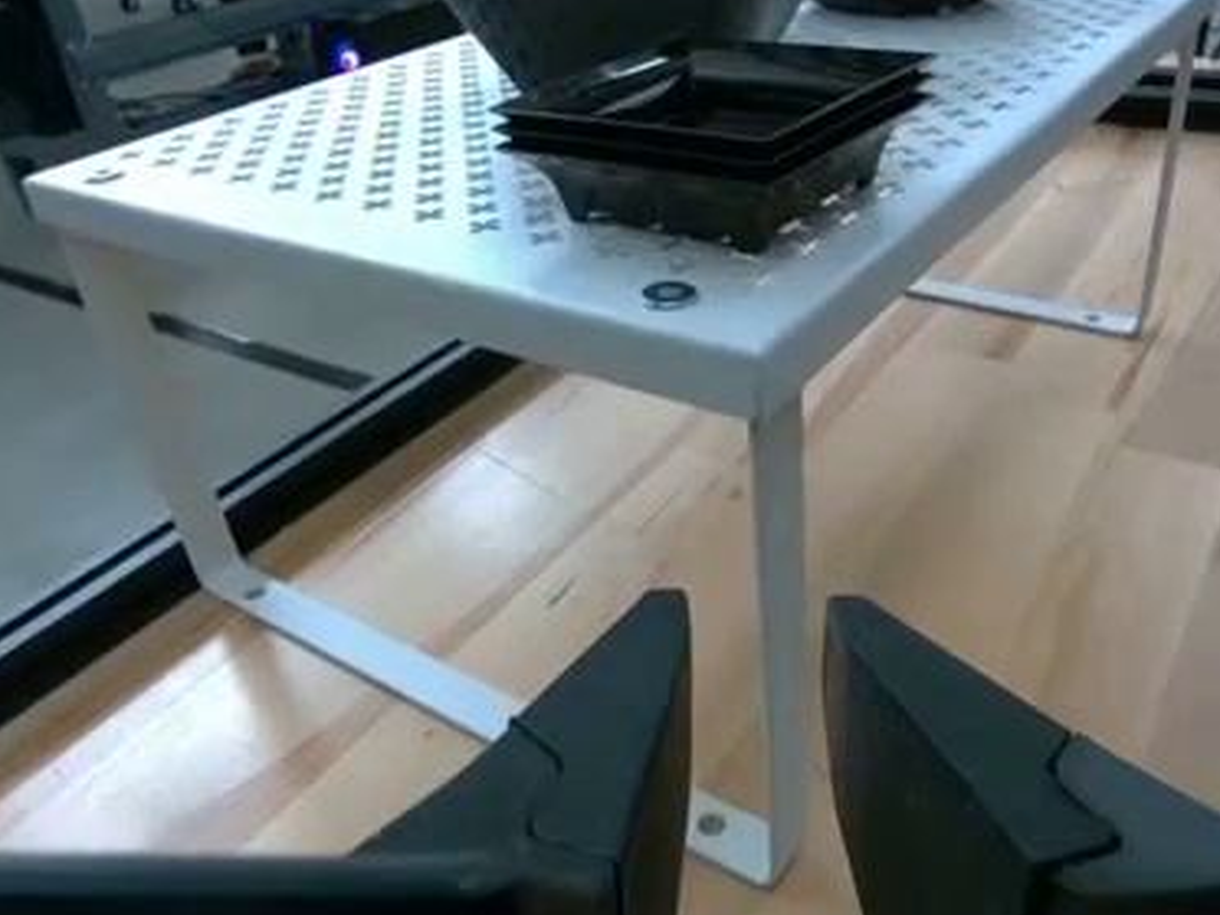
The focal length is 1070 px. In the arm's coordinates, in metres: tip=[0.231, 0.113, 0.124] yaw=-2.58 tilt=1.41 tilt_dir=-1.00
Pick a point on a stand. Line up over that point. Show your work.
Stand: at (359, 227)
Going straight down, the gripper lands: below the image
Gap right in the image: about -0.080 m
Gap up in the image: about 0.143 m
Image right, in the arm's axes = (cos(yaw), sin(yaw)) = (cos(-2.58), sin(-2.58)) = (-0.846, -0.533)
Image up, in the arm's axes = (-sin(yaw), cos(yaw)) = (0.533, -0.846)
Move = gap right * image right + gap up * image up = -0.080 * (-0.846, -0.533) + 0.143 * (0.533, -0.846) = (0.144, -0.078) m
New position = tip + move = (0.231, 0.113) + (0.144, -0.078) = (0.375, 0.035) m
Length of the move = sqrt(0.144^2 + (-0.078)^2) = 0.164 m
Lined up before moving (within 0.02 m)? 0.164 >= 0.02, so no
